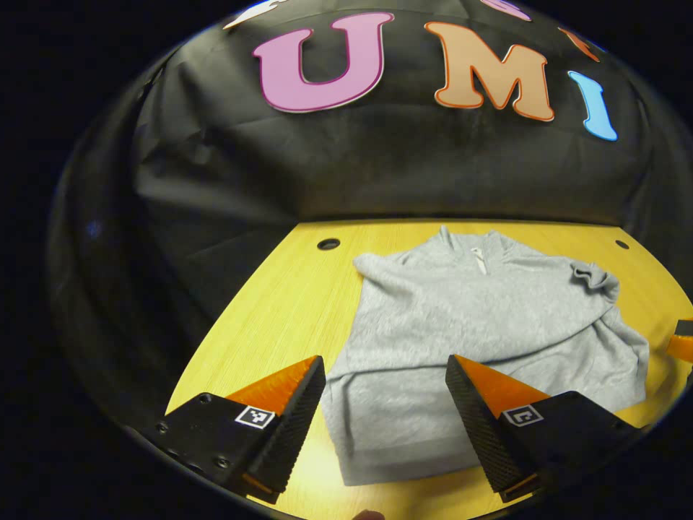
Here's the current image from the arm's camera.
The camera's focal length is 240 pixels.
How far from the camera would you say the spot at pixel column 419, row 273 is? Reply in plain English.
The camera is 351 millimeters from the spot at pixel column 419, row 273.
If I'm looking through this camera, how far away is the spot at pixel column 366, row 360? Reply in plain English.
The depth is 224 millimeters.
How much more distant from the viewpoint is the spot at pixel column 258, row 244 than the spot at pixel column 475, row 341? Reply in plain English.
415 millimeters more distance.
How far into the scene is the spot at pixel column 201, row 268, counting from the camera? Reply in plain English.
I'd say 583 millimeters.
